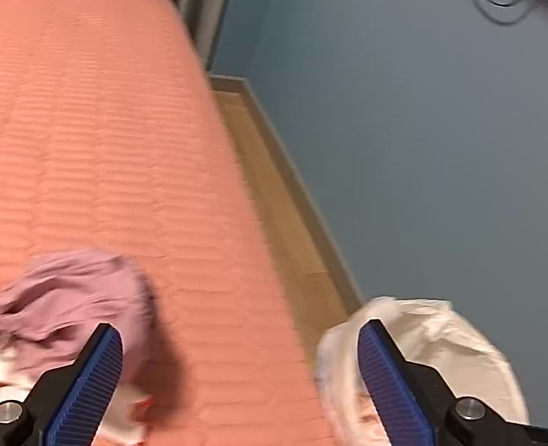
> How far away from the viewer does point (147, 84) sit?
about 0.634 m
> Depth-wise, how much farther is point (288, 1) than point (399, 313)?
about 0.977 m
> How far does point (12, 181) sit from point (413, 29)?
about 0.888 m
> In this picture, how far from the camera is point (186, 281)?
about 0.385 m
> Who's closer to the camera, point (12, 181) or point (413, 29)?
point (12, 181)
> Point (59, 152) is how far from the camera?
about 0.451 m
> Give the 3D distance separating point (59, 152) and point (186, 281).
about 0.234 m
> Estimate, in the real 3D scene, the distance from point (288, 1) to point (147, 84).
about 1.018 m
